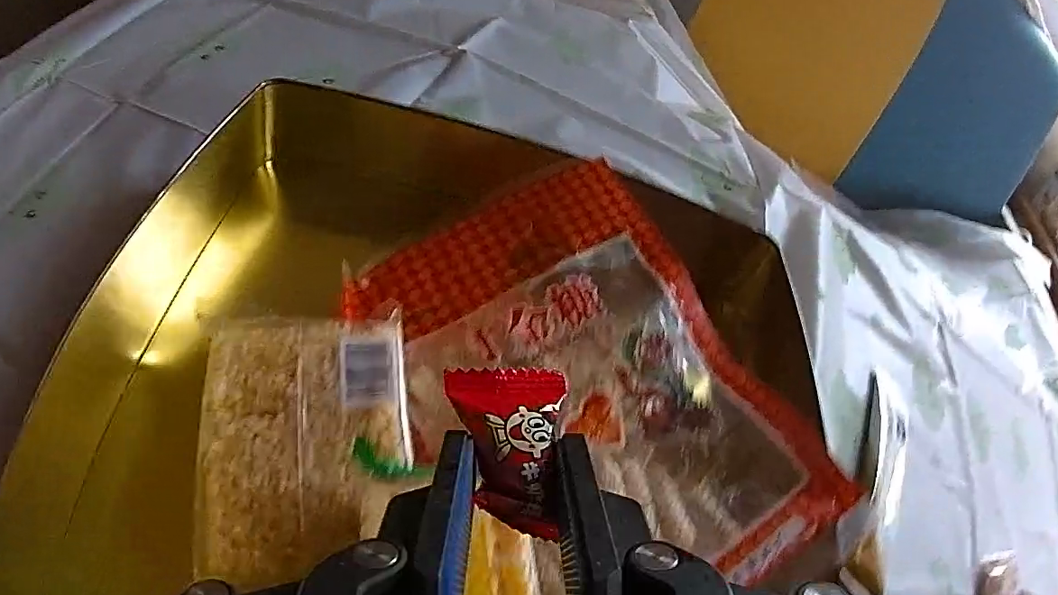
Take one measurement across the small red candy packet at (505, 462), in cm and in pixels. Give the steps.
Physical span ≈ 3.4 cm
Edge pixels: (505, 369), (505, 524)
Apparent span = 524 - 369 = 155 px
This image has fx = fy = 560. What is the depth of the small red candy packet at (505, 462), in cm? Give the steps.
Depth = focal length * physical span / apparent span = 560 * 3.4 / 155 = 12.3 cm
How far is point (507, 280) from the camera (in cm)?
23.4
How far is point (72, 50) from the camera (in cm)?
28.2
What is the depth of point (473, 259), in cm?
23.8
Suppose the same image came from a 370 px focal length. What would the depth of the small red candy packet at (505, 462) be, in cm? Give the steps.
Depth = focal length * physical span / apparent span = 370 * 3.4 / 155 = 8.1 cm
